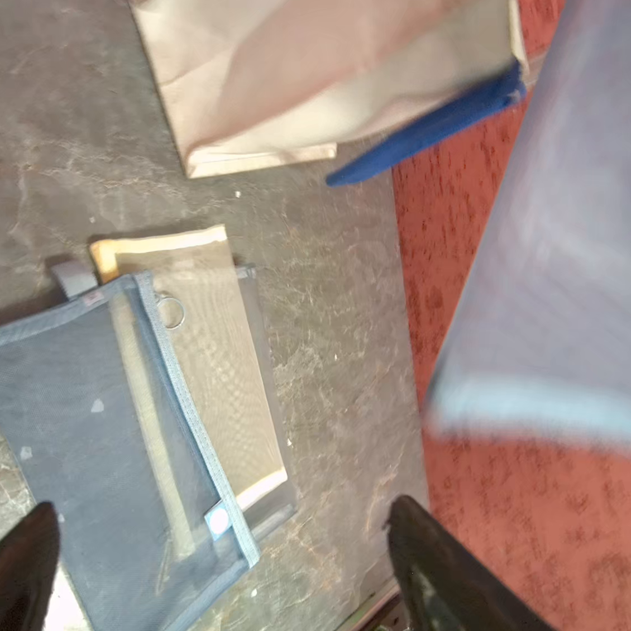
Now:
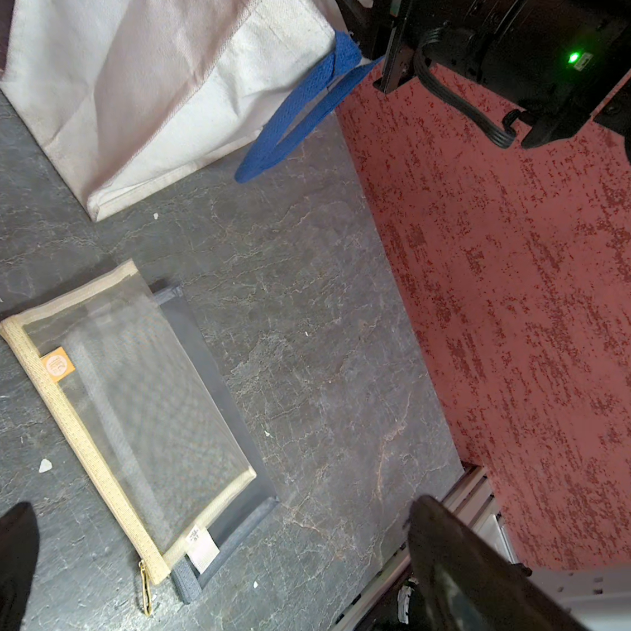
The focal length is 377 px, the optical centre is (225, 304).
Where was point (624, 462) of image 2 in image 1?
[585, 561]
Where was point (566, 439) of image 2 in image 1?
[535, 526]
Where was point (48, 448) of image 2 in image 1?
[104, 389]
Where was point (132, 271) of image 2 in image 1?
[221, 237]
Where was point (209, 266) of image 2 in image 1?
[271, 260]
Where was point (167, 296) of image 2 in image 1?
[242, 273]
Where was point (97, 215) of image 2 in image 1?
[192, 172]
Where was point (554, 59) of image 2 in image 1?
moved
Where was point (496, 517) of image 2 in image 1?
hidden
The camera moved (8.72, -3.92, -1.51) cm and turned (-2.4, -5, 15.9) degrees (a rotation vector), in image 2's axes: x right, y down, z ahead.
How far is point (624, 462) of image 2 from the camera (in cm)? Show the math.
Match in image 1: (585, 561)
Lens distortion: small, but non-square pixels can throw off triangulation
Depth by eye ≈ 51.4 cm
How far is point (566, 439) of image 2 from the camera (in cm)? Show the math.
Match in image 1: (535, 526)
Lens distortion: small, but non-square pixels can throw off triangulation
Depth by eye ≈ 55.9 cm
